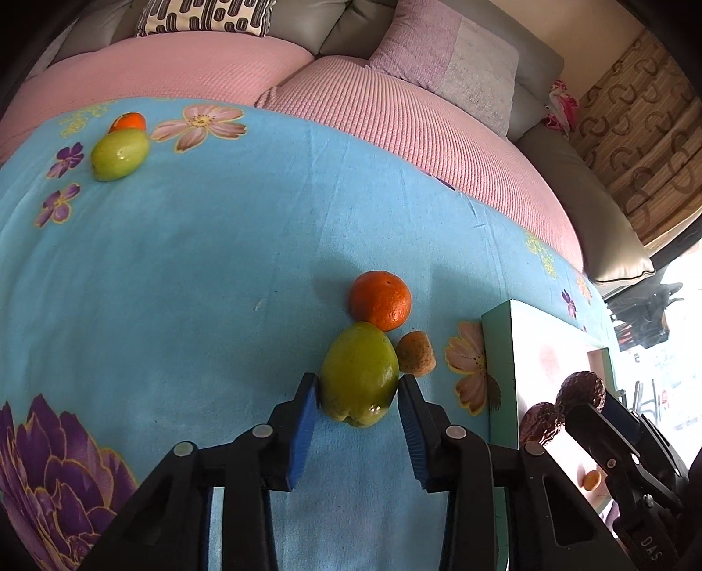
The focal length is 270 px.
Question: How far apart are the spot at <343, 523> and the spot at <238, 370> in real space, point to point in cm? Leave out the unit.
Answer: 9.4

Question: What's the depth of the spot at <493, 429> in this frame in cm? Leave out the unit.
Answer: 15.5

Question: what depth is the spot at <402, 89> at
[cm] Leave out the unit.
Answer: 39.2

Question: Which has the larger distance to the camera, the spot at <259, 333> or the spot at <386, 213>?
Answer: spot at <386, 213>

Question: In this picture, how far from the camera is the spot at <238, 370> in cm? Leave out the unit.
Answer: 11.9

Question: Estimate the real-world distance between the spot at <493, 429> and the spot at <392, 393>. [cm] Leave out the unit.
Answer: 9.7

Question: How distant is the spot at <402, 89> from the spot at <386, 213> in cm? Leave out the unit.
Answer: 40.9

